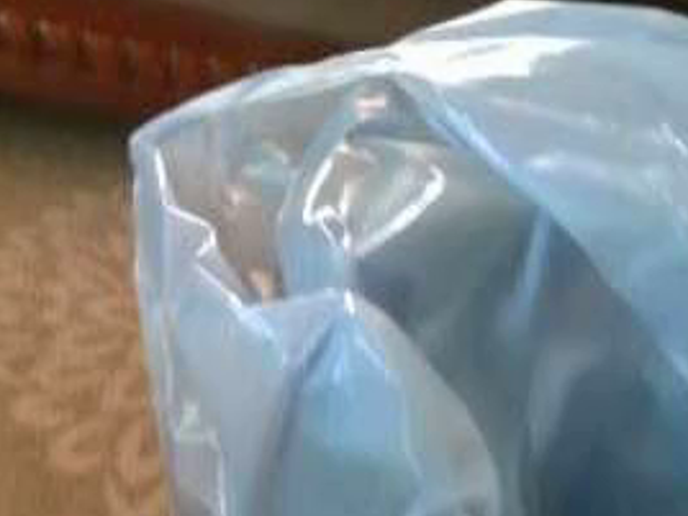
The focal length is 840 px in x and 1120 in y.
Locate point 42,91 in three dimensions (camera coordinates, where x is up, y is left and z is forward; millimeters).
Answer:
(120, 286, 766)

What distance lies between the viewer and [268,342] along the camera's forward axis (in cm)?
19.7

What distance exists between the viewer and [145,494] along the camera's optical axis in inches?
21.74

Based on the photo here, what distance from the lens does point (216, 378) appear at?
0.678 ft

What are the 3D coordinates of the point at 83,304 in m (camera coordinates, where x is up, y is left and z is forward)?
(-0.029, 0.224, 0.693)

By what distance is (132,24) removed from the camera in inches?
30.38

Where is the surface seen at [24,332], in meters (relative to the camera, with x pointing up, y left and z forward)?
(-0.044, 0.257, 0.639)

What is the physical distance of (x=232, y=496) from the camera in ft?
0.652

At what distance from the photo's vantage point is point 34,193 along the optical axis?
0.809 metres

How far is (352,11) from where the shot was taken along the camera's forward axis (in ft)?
2.737

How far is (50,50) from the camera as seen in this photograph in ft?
2.475

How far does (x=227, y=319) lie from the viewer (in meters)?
0.208
